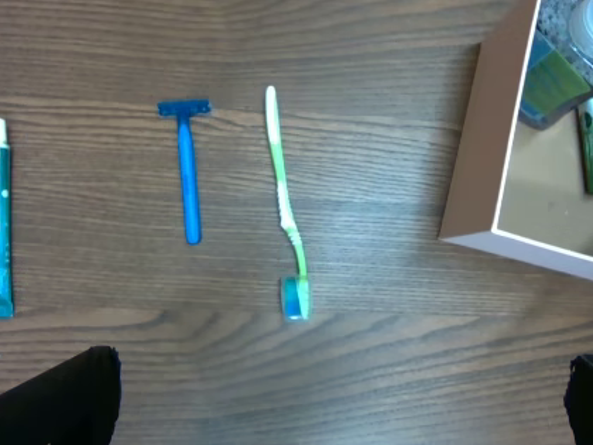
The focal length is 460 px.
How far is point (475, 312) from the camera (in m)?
0.38
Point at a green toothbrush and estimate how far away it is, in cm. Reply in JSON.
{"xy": [295, 284], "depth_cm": 35.3}
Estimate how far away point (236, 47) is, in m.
0.38
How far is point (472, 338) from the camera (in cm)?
37.6
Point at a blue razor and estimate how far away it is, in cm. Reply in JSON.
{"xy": [182, 109], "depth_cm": 36.4}
